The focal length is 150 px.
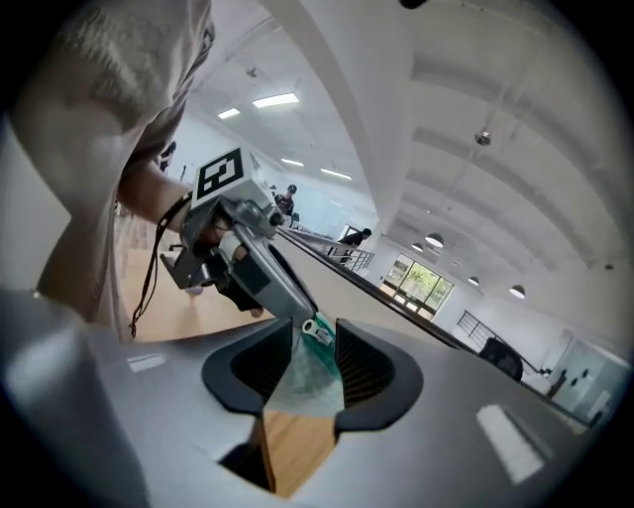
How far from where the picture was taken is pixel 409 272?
6489 mm

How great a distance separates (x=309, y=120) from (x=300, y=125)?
528 millimetres

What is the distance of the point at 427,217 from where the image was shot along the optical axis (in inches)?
196.34

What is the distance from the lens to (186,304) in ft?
1.377

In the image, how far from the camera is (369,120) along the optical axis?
1162 mm

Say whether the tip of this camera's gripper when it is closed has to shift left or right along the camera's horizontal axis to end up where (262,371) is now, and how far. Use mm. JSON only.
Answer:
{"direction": "left", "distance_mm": 24}

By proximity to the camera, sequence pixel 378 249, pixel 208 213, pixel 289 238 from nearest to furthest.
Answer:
pixel 208 213
pixel 289 238
pixel 378 249

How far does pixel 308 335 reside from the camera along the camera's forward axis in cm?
11.4

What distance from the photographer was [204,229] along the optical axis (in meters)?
0.122

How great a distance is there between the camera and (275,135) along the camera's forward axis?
4933 millimetres

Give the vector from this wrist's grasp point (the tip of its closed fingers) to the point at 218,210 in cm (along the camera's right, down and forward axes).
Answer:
(-7.9, -8.7, 1.2)

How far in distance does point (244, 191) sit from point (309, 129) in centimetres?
526.5

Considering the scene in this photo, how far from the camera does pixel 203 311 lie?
0.436m

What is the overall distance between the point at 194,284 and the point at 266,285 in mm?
90

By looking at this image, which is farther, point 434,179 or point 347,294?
point 434,179

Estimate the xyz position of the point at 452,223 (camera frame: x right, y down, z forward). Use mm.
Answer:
(4947, -908, 4277)

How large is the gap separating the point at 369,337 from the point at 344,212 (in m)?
6.000

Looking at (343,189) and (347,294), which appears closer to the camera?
(347,294)

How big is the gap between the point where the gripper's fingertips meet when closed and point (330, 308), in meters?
0.768

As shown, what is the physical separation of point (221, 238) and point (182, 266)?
5.9 centimetres

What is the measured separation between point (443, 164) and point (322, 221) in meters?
4.480

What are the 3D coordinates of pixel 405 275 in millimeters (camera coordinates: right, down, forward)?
(4332, 1267, 6509)

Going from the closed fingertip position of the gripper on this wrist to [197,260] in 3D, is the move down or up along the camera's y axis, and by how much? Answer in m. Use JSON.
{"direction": "up", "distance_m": 0.042}

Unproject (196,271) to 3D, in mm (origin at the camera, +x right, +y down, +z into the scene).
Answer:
(-120, 23, 128)

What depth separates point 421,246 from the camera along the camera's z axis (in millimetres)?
5852

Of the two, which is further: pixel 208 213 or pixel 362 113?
pixel 362 113

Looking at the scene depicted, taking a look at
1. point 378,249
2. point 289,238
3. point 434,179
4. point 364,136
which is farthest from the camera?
point 378,249
